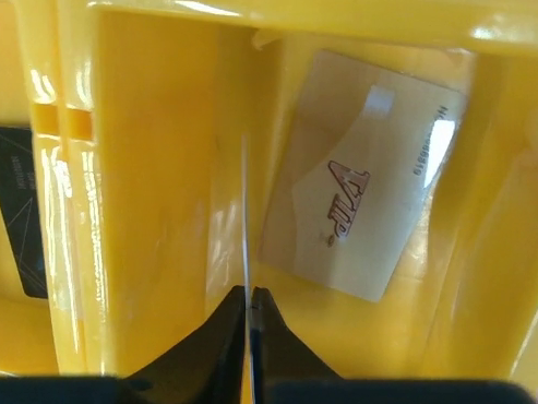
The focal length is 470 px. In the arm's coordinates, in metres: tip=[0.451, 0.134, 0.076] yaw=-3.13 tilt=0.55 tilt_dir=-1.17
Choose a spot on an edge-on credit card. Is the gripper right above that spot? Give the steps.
Edge-on credit card: at (246, 220)
Spot straight below the gripper: (281, 244)
Offset right in the image ≈ -0.015 m
Offset up in the image ≈ 0.009 m
Image right, in the arm's axes = (cos(yaw), sin(yaw)) = (cos(-3.13), sin(-3.13)) = (-1.000, -0.012)
Image up, in the arm's axes = (-sin(yaw), cos(yaw)) = (0.012, -1.000)
Move = offset right * image right + offset up * image up = -0.015 * (-1.000, -0.012) + 0.009 * (0.012, -1.000) = (0.015, -0.009) m
Target = tip + move = (0.451, 0.134) + (0.015, -0.009) = (0.466, 0.125) m
Length of the move = sqrt(0.015^2 + (-0.009)^2) = 0.017 m
Lined up (within 0.02 m)? 0.017 < 0.02, so yes
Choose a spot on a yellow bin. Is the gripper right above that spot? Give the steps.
Yellow bin: at (510, 27)
Spot straight below the gripper: (281, 244)
Offset right in the image ≈ 0.056 m
Offset up in the image ≈ 0.076 m
Image right, in the arm's axes = (cos(yaw), sin(yaw)) = (cos(-3.13), sin(-3.13)) = (-1.000, -0.012)
Image up, in the arm's axes = (-sin(yaw), cos(yaw)) = (0.012, -1.000)
Move = offset right * image right + offset up * image up = 0.056 * (-1.000, -0.012) + 0.076 * (0.012, -1.000) = (-0.055, -0.077) m
Target = tip + move = (0.451, 0.134) + (-0.055, -0.077) = (0.396, 0.057) m
Length of the move = sqrt((-0.055)^2 + (-0.077)^2) = 0.095 m
Lined up (within 0.02 m)? 0.095 >= 0.02, so no
